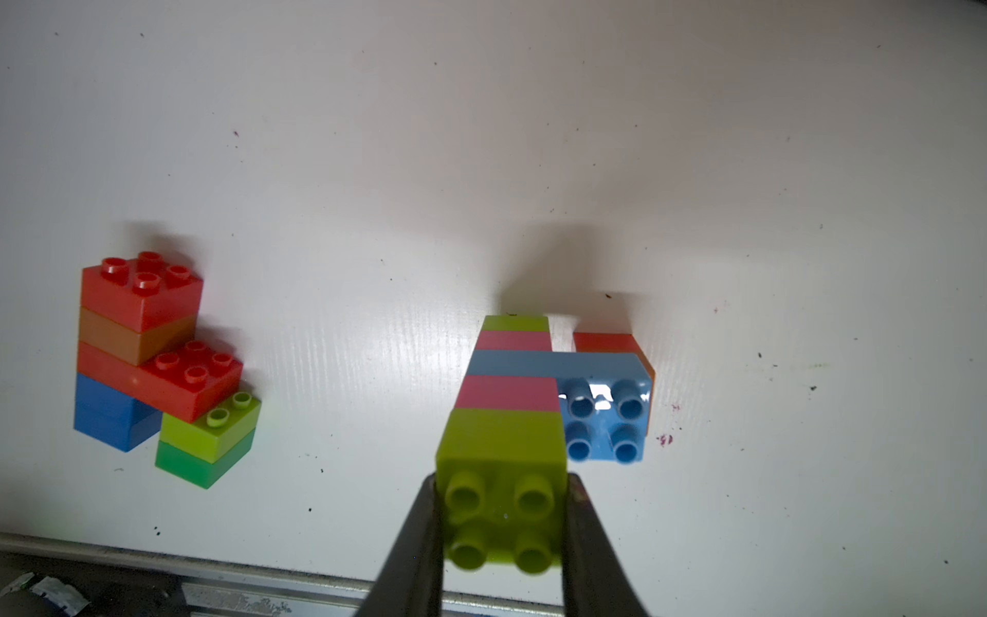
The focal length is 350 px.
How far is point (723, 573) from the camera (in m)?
0.22
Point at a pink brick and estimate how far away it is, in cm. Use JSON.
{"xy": [485, 393], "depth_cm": 10.6}
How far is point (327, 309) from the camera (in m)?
0.19
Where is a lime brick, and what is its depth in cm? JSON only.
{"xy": [501, 478], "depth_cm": 8.0}
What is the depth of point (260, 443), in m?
0.22
